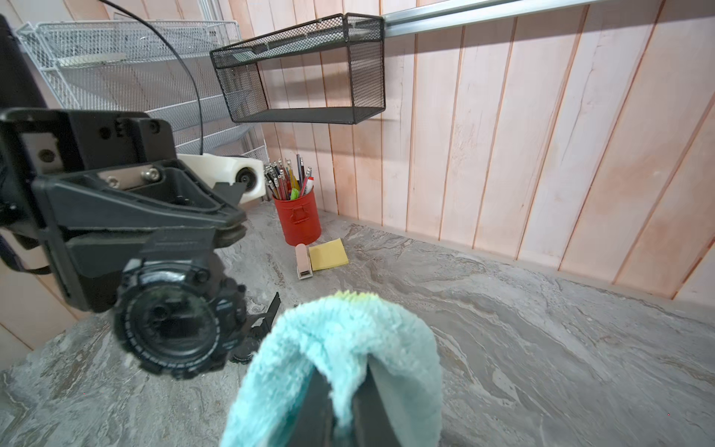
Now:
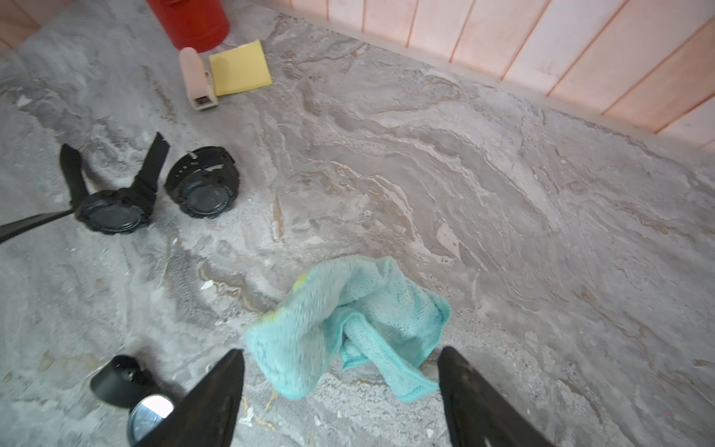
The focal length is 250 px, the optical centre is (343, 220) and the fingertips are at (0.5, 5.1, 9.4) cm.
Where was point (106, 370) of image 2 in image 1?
out of view
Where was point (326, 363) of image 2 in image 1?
out of view
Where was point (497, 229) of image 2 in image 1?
[548, 376]
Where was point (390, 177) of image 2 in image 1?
[442, 328]
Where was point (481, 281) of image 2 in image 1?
[548, 427]
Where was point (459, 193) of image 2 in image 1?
[504, 343]
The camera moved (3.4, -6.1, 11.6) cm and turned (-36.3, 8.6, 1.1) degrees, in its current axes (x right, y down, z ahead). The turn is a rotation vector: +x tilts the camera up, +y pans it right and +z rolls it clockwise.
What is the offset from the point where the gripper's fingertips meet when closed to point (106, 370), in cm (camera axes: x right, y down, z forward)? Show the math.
Same point in image 1: out of view, so can't triangulate
Estimated depth ≈ 20.9 cm
Right of the camera ≈ -19.8 cm
Down from the camera ≈ 11.7 cm
From the fingertips = (right, down, depth) − fingertips = (-19.8, 11.7, 20.9) − (0.5, 5.1, 9.4) = (-20.3, 6.6, 11.5) cm
Between the fingers? no
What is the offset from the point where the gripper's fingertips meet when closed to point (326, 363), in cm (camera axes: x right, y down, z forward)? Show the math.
Same point in image 1: out of view, so can't triangulate
Estimated depth ≈ 19.7 cm
Right of the camera ≈ -1.3 cm
Down from the camera ≈ 10.5 cm
From the fingertips = (right, down, depth) − fingertips = (-1.3, 10.5, 19.7) − (0.5, 5.1, 9.4) = (-1.8, 5.4, 10.3) cm
Between the fingers? no
